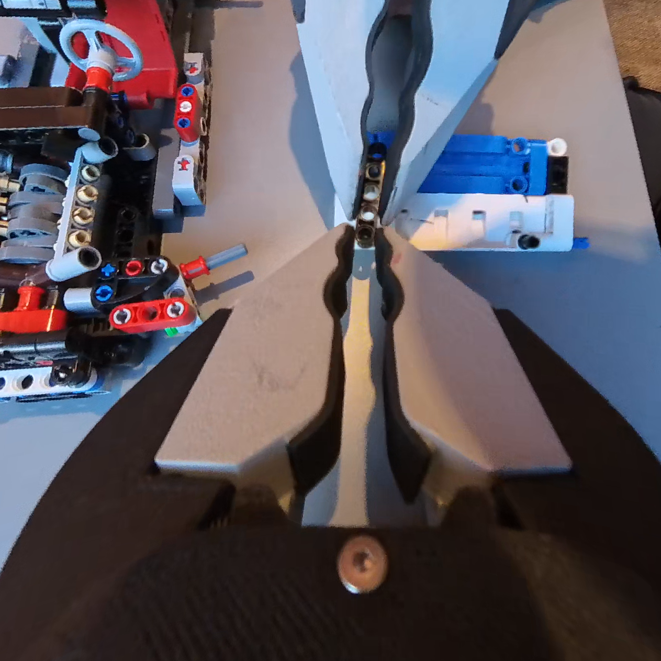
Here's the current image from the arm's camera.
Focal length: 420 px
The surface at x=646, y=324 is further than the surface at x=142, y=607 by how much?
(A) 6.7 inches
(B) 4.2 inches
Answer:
(B)
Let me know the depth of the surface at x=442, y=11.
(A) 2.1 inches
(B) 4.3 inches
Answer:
(B)
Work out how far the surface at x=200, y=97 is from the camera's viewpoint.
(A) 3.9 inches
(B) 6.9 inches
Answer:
(B)
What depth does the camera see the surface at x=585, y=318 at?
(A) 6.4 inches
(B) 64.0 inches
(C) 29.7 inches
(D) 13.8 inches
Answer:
(A)
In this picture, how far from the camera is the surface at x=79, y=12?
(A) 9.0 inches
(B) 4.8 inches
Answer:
(B)
